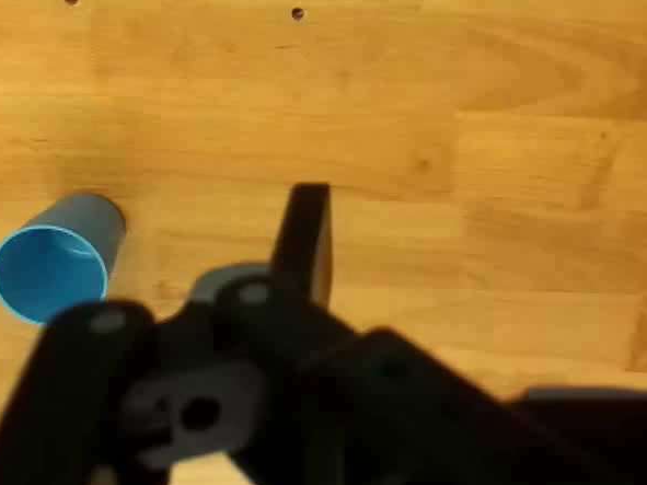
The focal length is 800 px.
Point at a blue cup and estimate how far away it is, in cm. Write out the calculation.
Position in the image: (53, 261)
Edges: (3, 302), (123, 220)
Apparent size = √((123 - 3)² + (302 - 220)²) = 145 px
Real size ≈ 9.8 cm
Distance from the camera = focal length · real size / apparent size = 800 · 9.8 / 145 = 54.1 cm
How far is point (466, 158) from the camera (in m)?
0.622
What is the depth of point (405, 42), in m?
0.592
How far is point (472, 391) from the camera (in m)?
0.088
